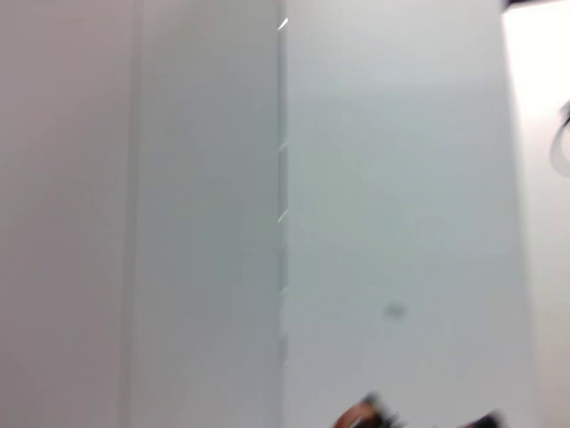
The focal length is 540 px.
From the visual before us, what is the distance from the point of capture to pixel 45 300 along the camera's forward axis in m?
0.615

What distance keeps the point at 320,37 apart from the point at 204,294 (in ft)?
1.732

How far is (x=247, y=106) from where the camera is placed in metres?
0.905

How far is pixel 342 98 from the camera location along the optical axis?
3.243 ft

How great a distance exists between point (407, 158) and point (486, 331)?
1.030 feet

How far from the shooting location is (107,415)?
66.9cm

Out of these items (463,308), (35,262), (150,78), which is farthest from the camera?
(463,308)

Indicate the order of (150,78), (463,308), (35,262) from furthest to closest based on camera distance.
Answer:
(463,308) > (150,78) > (35,262)

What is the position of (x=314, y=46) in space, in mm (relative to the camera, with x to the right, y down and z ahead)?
(66, -315, 1011)

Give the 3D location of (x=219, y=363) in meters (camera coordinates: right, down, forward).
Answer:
(-0.090, 0.222, 0.822)

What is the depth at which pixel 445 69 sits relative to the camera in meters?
0.954

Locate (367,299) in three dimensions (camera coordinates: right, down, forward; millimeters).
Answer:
(150, 141, 925)

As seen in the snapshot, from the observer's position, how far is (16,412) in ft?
1.904

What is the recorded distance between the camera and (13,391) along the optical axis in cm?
57.9

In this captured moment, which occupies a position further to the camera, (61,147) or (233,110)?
(233,110)

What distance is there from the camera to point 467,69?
0.945 m

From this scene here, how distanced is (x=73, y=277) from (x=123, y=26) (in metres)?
0.331

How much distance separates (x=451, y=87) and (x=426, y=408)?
0.539 meters

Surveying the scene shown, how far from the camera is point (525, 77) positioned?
0.921 metres

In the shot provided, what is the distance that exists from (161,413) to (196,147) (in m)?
0.376

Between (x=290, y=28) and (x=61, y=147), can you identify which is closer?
(x=61, y=147)

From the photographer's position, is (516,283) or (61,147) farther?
(516,283)

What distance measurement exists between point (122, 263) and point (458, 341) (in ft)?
1.776
